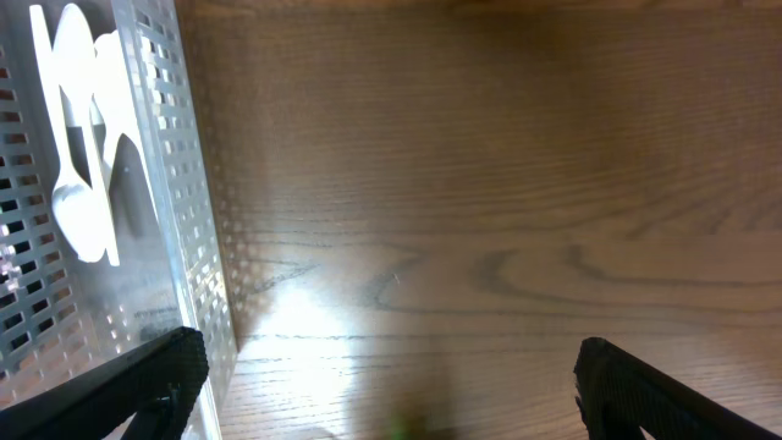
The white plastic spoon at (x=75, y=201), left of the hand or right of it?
Left.
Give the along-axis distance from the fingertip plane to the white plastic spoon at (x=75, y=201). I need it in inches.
6.8 inches.
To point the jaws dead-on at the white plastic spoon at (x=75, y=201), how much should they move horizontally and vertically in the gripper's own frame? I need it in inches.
Left 8.4 inches, down 1.1 inches.
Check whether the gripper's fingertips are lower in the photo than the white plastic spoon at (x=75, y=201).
Yes.
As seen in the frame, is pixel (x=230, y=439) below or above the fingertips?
Below.
